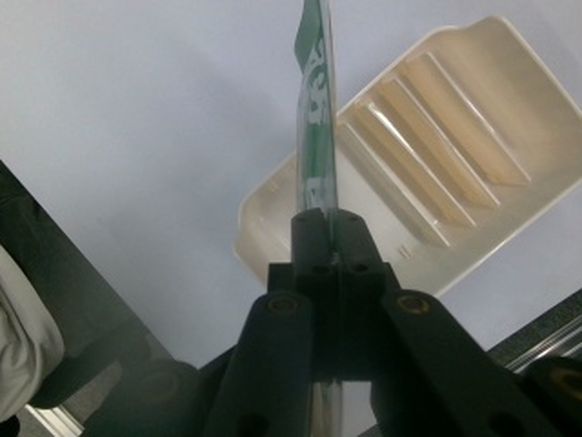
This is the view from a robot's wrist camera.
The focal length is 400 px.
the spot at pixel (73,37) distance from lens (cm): 34
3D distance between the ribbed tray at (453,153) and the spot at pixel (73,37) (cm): 34
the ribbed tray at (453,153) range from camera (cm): 33
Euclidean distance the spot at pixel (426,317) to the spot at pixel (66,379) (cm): 68
